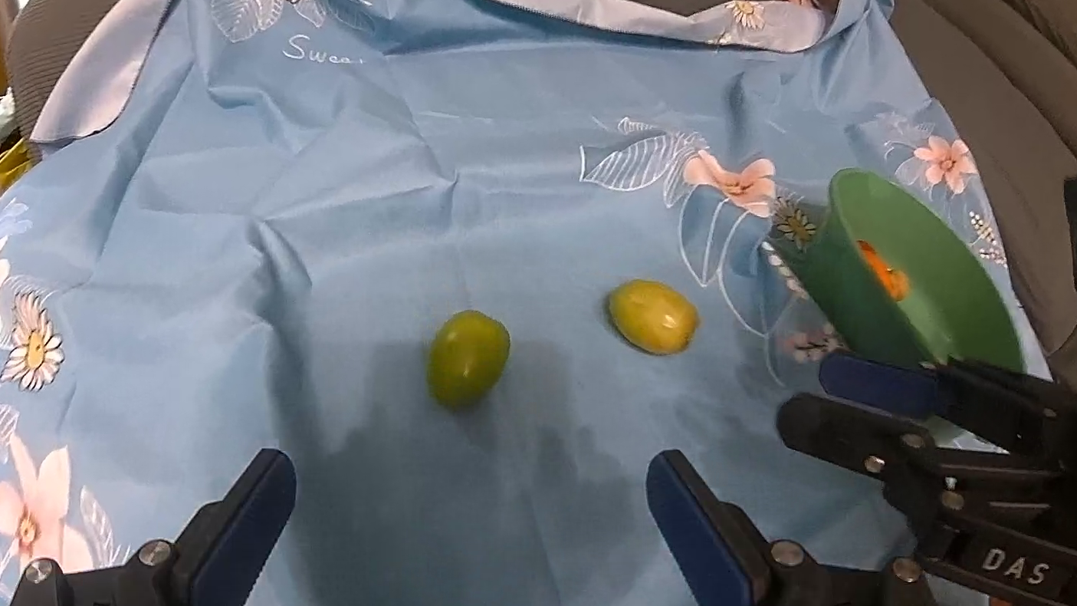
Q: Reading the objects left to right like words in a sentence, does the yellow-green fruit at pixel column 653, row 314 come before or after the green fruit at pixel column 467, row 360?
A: after
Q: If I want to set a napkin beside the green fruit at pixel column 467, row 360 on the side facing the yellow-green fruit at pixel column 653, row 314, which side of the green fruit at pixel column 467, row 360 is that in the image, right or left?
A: right
